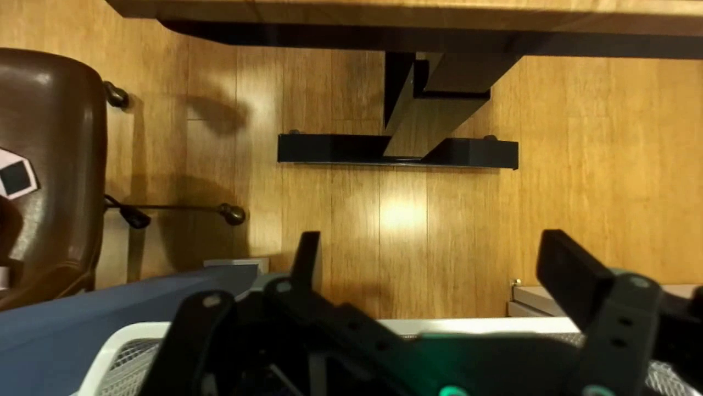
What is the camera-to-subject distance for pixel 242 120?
1134 millimetres

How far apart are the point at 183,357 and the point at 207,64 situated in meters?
1.200

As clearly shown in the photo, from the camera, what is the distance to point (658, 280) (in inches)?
43.90

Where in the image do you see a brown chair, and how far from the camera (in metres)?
(55, 121), 0.663 metres

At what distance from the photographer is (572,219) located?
1121mm

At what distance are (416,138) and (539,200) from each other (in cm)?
55.6

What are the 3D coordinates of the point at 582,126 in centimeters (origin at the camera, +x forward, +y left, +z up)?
(114.4, -65.1, 20.8)

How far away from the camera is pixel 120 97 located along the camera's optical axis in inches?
43.45

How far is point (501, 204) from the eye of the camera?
1120 millimetres

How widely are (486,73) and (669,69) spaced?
1.066 m

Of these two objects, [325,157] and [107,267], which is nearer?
[325,157]

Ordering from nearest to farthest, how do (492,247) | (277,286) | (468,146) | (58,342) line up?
1. (277,286)
2. (58,342)
3. (468,146)
4. (492,247)

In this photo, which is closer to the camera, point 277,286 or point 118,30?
point 277,286

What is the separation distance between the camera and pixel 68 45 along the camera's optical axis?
1150 millimetres

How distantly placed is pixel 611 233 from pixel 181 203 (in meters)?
1.198

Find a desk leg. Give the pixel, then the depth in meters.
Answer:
(423,121), 0.631 meters

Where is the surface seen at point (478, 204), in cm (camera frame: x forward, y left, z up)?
(111.8, -34.7, -1.2)

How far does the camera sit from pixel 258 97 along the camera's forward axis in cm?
113.9

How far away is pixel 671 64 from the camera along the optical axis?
45.67 inches
